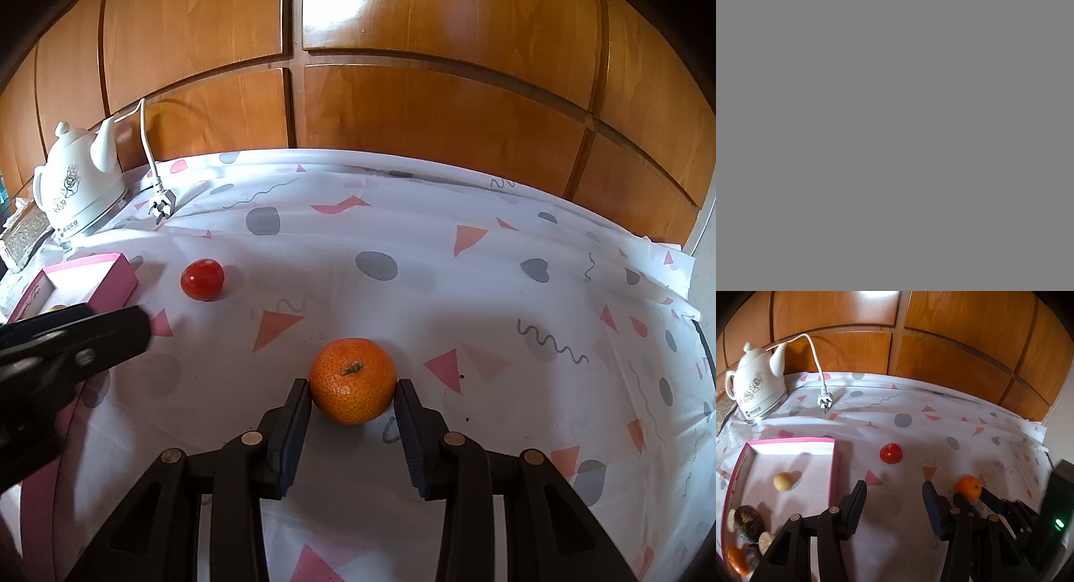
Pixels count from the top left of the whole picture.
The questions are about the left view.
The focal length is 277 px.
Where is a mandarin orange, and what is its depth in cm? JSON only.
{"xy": [354, 380], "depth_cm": 10.7}
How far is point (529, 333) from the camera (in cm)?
16.4
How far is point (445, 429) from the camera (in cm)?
8.4
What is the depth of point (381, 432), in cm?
12.3
